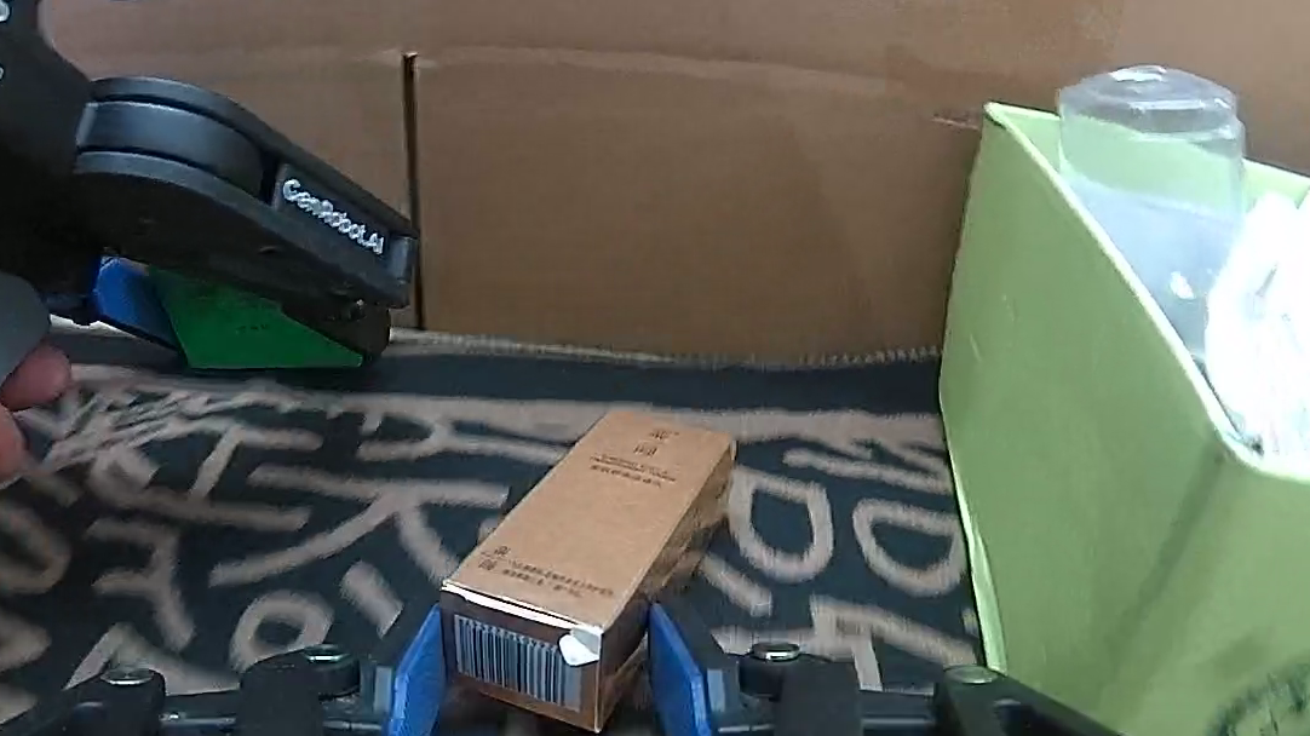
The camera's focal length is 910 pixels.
For the lime-green box at 1292,636 to be centred across the width of the image, it must move to the left.
As the camera sees it, getting the lime-green box at 1292,636 to the brown carton at 545,603 takes a move of 132 millimeters to the left, 11 millimeters up and 20 millimeters forward.
